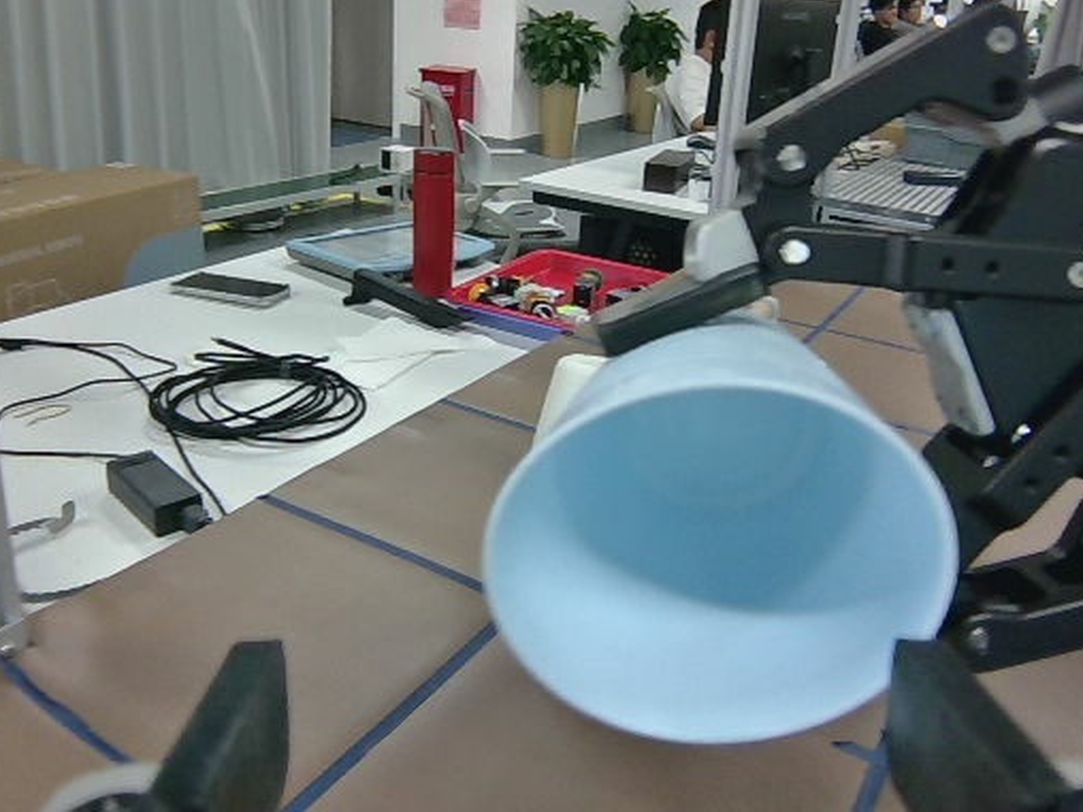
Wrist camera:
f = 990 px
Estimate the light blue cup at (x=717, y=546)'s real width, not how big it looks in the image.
7.7 cm
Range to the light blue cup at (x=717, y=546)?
23.1 cm
